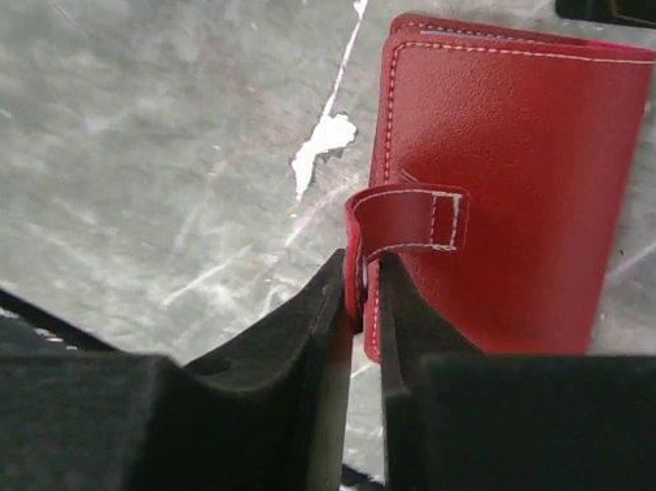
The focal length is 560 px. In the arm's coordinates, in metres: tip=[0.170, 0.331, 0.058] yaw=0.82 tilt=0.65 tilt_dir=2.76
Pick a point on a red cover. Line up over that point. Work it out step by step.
Red cover: at (512, 104)
Going straight down, the gripper lands at: (408, 210)
Offset right in the image ≈ 0.035 m
Offset up in the image ≈ 0.041 m
Image right, in the arm's axes = (cos(yaw), sin(yaw)) = (cos(0.82), sin(0.82)) = (0.682, 0.731)
Image up, in the arm's axes = (-sin(yaw), cos(yaw)) = (-0.731, 0.682)
Move = offset right * image right + offset up * image up = 0.035 * (0.682, 0.731) + 0.041 * (-0.731, 0.682) = (-0.006, 0.054) m
Goal = tip + move = (0.170, 0.331) + (-0.006, 0.054) = (0.164, 0.385) m
Length of the move = sqrt((-0.006)^2 + 0.054^2) = 0.054 m
Lined up before the move (within 0.02 m)? 0.054 >= 0.02, so no
